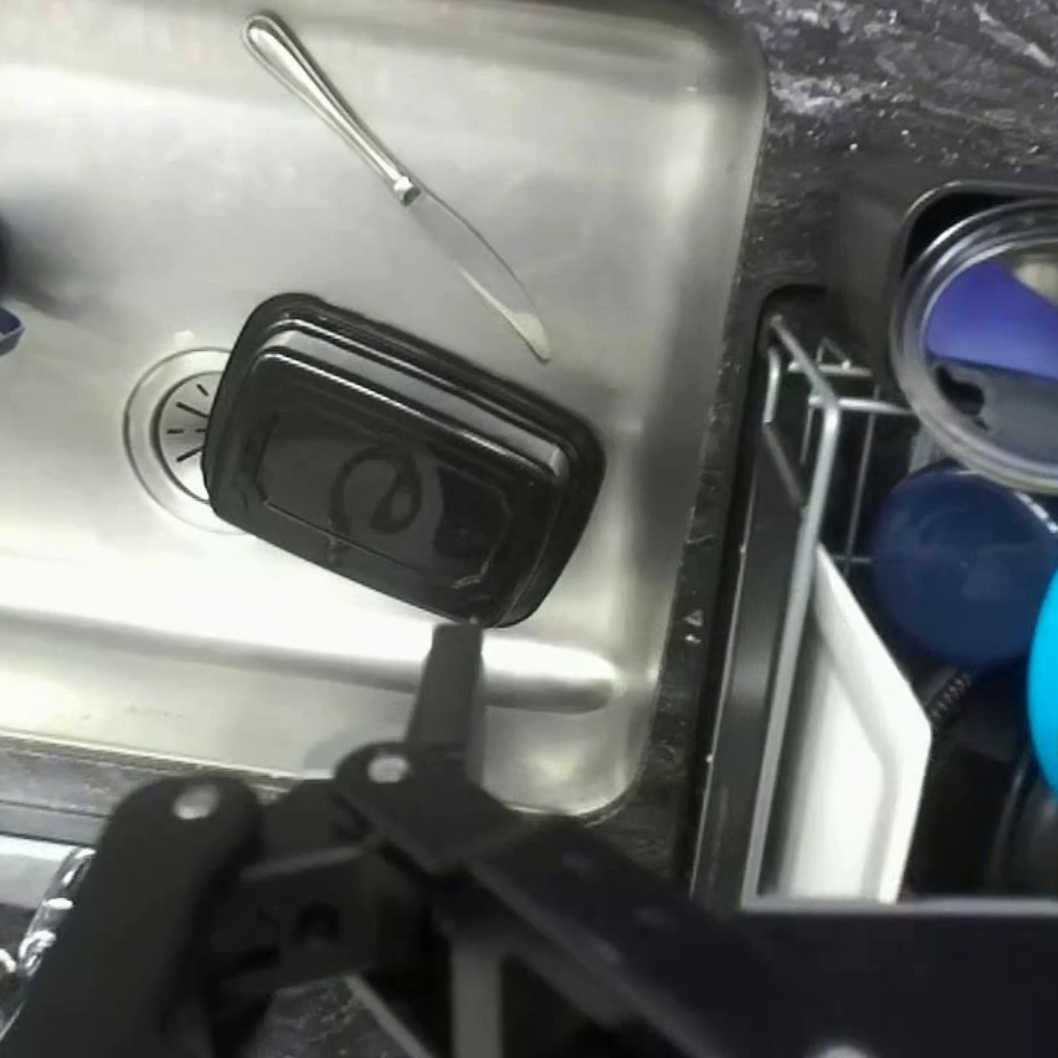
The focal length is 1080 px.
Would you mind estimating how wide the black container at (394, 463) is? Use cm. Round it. 14 centimetres
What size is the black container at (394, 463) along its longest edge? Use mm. 212 millimetres
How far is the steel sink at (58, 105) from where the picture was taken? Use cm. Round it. 56 centimetres
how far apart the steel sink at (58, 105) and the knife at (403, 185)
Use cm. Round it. 18 centimetres
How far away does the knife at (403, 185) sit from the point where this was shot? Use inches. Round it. 22 inches
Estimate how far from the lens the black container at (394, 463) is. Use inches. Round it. 23 inches
